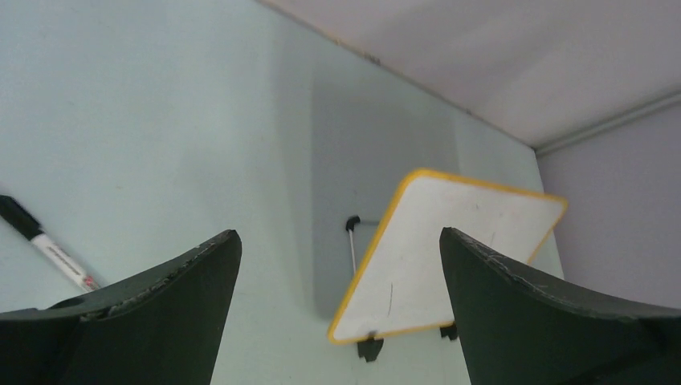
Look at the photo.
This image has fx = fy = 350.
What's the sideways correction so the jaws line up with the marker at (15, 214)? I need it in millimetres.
Left by 246 mm
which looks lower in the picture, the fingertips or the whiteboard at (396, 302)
The whiteboard at (396, 302)
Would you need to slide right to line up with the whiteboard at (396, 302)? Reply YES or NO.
YES
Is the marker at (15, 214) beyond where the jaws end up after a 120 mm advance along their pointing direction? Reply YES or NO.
NO
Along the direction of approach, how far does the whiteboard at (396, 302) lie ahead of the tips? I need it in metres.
0.071 m
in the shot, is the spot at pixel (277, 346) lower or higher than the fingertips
Lower
